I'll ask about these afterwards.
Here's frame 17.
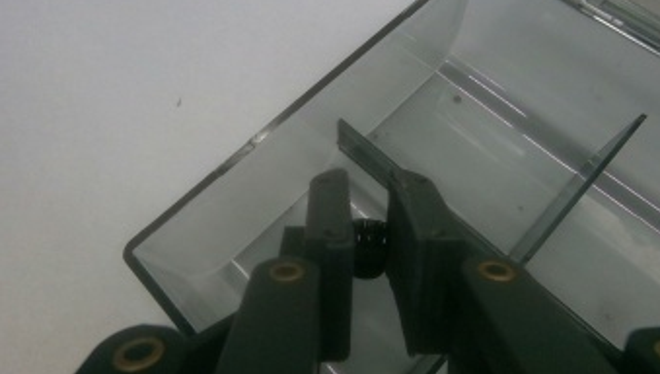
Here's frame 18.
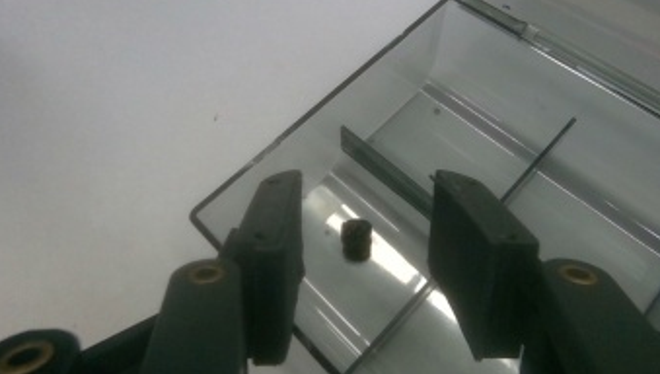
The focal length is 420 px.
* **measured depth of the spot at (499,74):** 19.0 centimeters
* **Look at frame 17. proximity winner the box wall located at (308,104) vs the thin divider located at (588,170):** the box wall
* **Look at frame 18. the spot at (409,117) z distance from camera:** 18.5 centimeters
